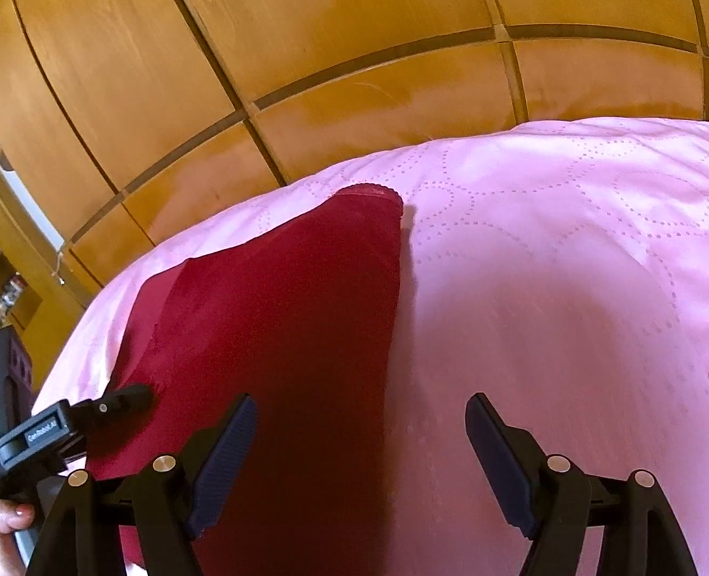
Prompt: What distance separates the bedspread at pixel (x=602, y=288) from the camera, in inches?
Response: 6.3 inches

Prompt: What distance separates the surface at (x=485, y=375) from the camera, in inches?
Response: 6.3 inches

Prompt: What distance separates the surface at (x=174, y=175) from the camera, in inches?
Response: 22.4 inches

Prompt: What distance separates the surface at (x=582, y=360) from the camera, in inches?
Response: 5.5 inches

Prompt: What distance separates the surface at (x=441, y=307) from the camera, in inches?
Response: 8.0 inches

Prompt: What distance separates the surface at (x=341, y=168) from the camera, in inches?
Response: 17.0 inches

